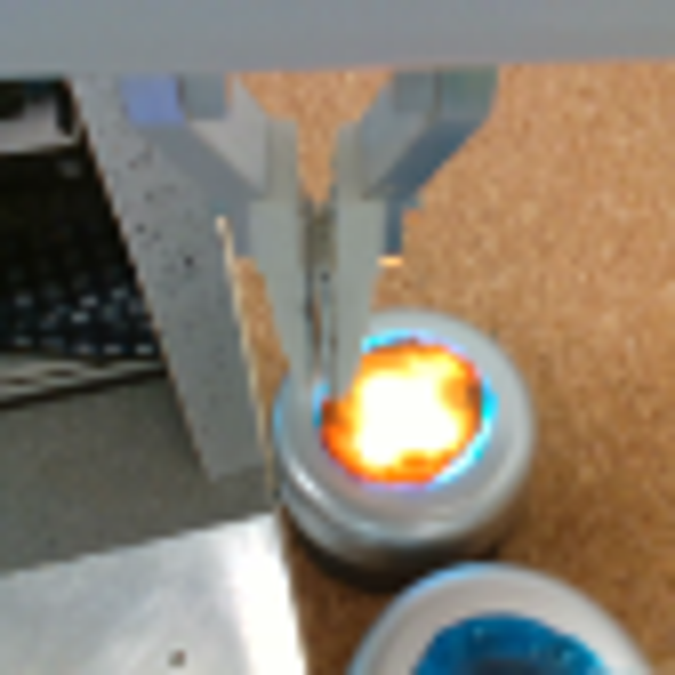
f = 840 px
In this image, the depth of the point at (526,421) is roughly 21 centimetres.
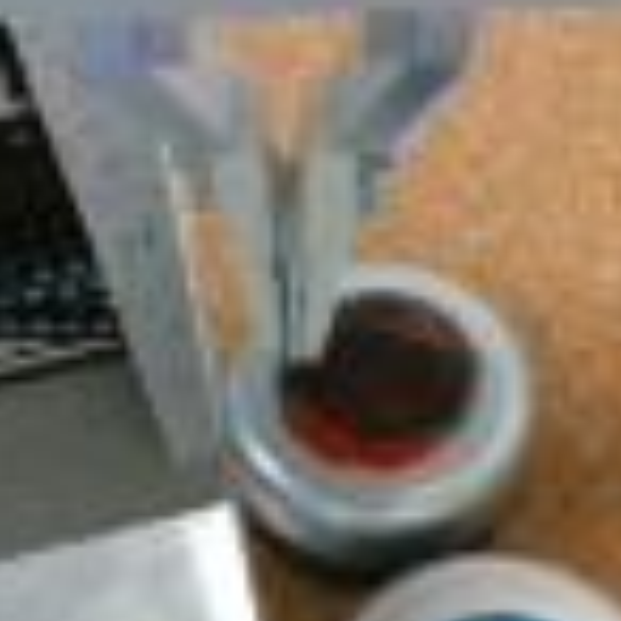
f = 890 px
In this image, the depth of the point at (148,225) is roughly 114 centimetres.
